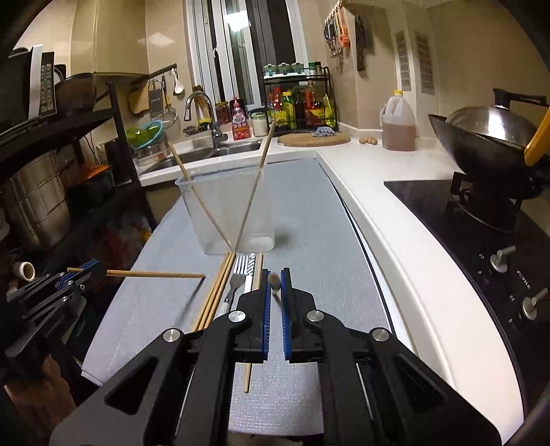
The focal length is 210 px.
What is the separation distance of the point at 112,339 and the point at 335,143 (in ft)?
3.119

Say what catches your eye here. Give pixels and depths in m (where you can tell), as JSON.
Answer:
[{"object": "white-handled fork", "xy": [237, 279], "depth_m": 0.332}, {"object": "chopstick", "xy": [154, 273]}, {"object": "stove", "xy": [463, 212]}, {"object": "clear plastic container", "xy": [226, 212]}]

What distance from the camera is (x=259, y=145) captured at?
1.166 m

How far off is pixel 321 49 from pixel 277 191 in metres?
1.107

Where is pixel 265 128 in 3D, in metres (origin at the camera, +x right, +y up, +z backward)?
(-0.053, 0.591, -1.192)

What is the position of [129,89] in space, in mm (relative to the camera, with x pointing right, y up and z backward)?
(-1062, 996, -1027)

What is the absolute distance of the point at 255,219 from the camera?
0.358 meters

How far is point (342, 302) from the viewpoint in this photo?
266 millimetres

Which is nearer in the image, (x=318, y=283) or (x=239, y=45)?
(x=318, y=283)

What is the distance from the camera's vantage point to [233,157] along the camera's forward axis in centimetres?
83.6

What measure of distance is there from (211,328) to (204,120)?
1224 mm

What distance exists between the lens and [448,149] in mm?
283

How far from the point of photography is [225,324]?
74mm

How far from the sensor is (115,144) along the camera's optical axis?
793 mm

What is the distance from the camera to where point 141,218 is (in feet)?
2.973

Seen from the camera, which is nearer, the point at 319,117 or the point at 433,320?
the point at 433,320

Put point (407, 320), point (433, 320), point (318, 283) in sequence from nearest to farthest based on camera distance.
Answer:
point (433, 320) < point (407, 320) < point (318, 283)

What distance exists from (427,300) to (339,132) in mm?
993
